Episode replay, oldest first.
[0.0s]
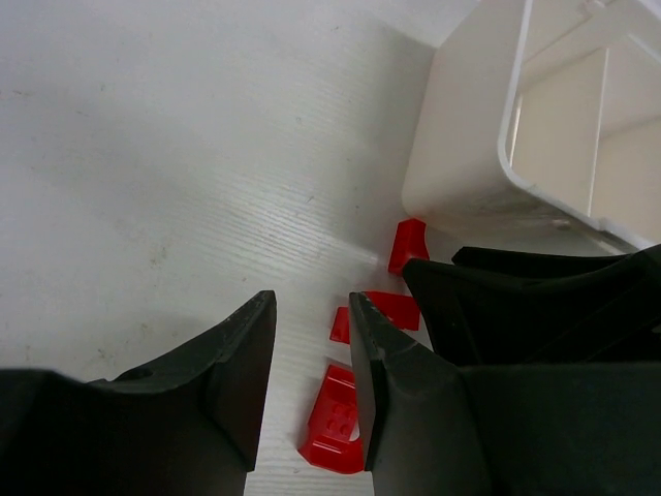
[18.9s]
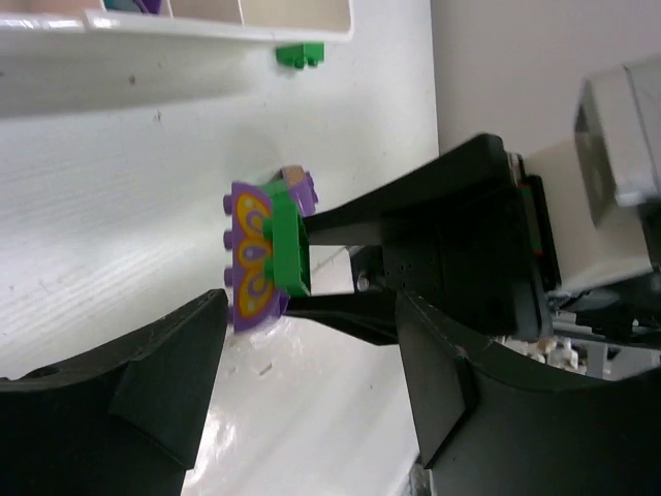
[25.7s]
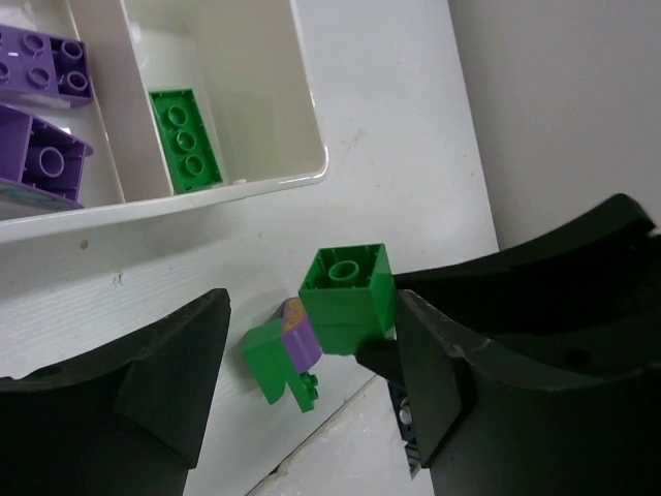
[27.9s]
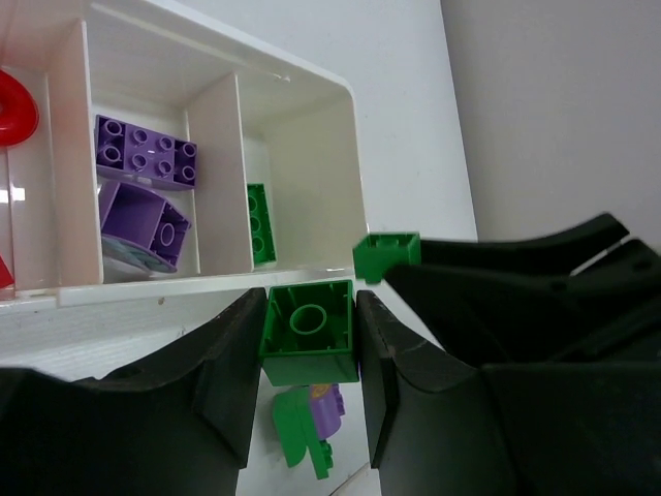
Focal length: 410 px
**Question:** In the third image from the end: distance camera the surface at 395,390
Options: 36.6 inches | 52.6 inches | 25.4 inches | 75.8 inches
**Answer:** 25.4 inches

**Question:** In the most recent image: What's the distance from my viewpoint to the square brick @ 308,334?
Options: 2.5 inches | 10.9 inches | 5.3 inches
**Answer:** 5.3 inches

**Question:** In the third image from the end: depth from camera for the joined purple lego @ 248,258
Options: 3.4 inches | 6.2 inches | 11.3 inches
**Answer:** 6.2 inches

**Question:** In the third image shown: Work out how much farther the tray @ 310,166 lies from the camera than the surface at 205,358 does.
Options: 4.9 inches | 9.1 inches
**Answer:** 4.9 inches

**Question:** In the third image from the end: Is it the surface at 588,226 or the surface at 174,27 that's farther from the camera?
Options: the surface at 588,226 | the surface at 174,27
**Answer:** the surface at 174,27

